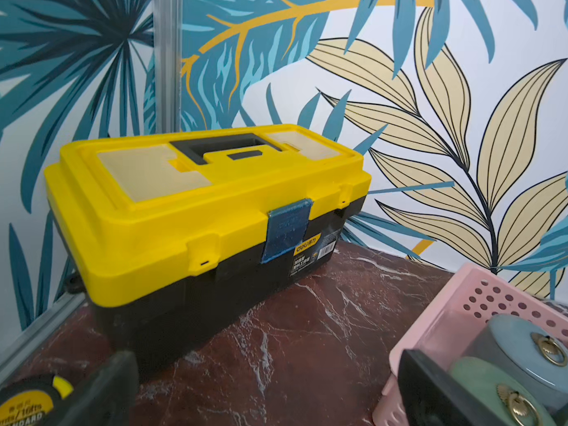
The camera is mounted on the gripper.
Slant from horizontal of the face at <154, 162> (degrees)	2
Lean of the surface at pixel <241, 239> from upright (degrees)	3
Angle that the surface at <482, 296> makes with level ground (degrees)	88
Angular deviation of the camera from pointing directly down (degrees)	59
